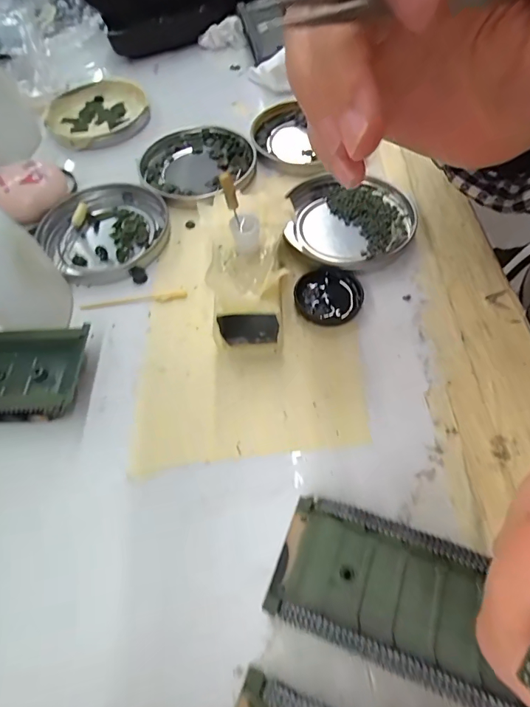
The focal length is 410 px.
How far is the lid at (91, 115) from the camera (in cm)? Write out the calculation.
Edge pixels: (46, 128), (148, 100)
Real size ≈ 8.3 cm
Size in pixels = √((148 − 46)² + (128 − 100)²) = 106 px
Distance = focal length × real size / size in pixels = 410 × 8.3 / 106 = 32.1 cm
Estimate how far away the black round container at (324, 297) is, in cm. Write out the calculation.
Edge pixels: (293, 296), (364, 296)
Real size ≈ 3.8 cm
Size in pixels = 364 − 293 = 71 px
Distance = focal length × real size / size in pixels = 410 × 3.8 / 71 = 21.9 cm
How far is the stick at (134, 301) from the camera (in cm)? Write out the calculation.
Edge pixels: (80, 309), (187, 294)
Real size ≈ 6.0 cm
Size in pixels = √((187 − 80)² + (309 − 294)²) = 108 px
Distance = focal length × real size / size in pixels = 410 × 6.0 / 108 = 22.8 cm
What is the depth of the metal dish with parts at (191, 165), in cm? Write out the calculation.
Edge pixels: (142, 181), (253, 148)
Real size ≈ 7.9 cm
Size in pixels = √((253 − 142)² + (181 − 148)²) = 116 px
Distance = focal length × real size / size in pixels = 410 × 7.9 / 116 = 27.9 cm
